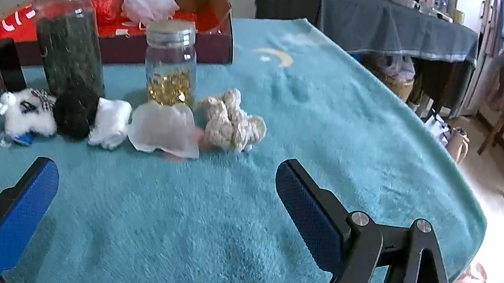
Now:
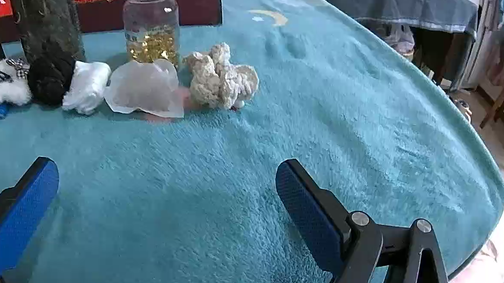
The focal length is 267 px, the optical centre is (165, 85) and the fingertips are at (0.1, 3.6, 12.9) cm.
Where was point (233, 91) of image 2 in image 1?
[244, 138]
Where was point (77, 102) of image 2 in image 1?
[103, 139]
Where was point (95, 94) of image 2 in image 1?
[120, 133]
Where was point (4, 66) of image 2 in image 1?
[28, 95]
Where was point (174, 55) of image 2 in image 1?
[190, 97]
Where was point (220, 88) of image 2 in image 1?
[233, 135]
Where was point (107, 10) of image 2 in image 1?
[126, 46]
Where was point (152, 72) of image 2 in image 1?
[171, 115]
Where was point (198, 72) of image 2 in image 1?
[213, 117]
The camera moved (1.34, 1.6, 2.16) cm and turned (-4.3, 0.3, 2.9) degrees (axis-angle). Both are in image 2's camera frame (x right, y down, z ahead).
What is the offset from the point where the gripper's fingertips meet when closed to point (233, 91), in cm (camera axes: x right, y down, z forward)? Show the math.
Same point in image 1: (244, 138)
Lens distortion: too large to triangulate
Depth by eye: about 14.5 cm
Right of the camera = (x - centre x) * depth / focal length = (233 - 165) * 14.5 / 267 = 3.7 cm
Down from the camera = (y - centre y) * depth / focal length = (91 - 85) * 14.5 / 267 = 0.3 cm
Offset = (right, down, depth) - fingertips = (3.7, 0.3, 14.5) - (0.1, 3.6, 12.9) = (3.6, -3.3, 1.6) cm
Would closing now pinch that exact spot? no
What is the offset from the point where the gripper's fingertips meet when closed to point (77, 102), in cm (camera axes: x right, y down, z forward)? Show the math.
Same point in image 1: (103, 139)
Lens distortion: small
Corrected for the turn = (103, 139) rotated by (4.3, -0.3, -2.9) degrees = (105, 122)
Disparity in x = 105 - 77 = 28 px
Pixels from centre = 105 - 165 = -60 px
Depth = (focal length * move right - pixels from centre * move ahead) / disparity = (267 * 1.34 - (-60) * 2.16) / 28 = (357.78 - (-129.6)) / 28 = 487.38 / 28 = 17.4 cm
Right of the camera: about -6.0 cm
Down from the camera: about 1.2 cm
Offset = (right, down, depth) - fingertips = (-6.0, 1.2, 17.4) - (0.1, 3.6, 12.9) = (-6.1, -2.4, 4.5) cm
Would closing now pinch that exact spot? no
